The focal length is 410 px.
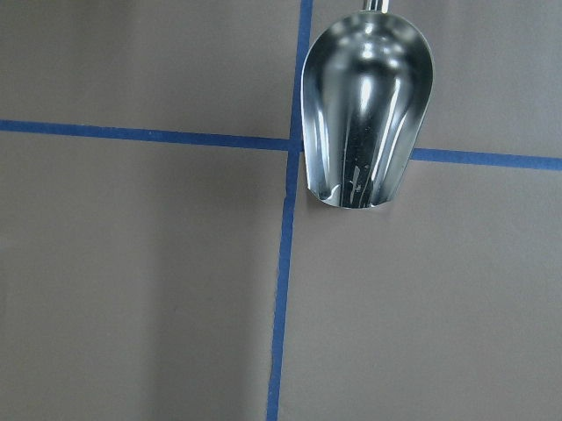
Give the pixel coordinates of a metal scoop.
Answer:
(366,115)

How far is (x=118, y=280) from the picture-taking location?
361 millimetres

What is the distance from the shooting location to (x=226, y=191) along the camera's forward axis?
35.2cm

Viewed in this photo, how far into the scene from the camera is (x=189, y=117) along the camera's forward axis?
353mm

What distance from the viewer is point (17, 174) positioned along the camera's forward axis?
1.198 feet

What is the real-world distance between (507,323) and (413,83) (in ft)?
0.697

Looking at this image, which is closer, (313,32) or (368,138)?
(368,138)

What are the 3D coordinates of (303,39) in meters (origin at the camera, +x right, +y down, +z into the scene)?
(0.018, -0.144, 0.344)

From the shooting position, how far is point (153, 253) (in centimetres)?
35.8

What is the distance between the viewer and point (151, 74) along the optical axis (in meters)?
0.354

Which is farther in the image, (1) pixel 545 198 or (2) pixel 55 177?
(2) pixel 55 177

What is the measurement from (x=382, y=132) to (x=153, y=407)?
309mm

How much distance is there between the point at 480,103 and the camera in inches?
13.17

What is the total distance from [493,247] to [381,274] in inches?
3.74

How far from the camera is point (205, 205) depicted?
354mm

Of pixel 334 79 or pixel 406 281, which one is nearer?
pixel 334 79

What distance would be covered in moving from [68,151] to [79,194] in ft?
0.130

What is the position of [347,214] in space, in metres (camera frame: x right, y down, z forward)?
(0.055, 0.005, 0.345)
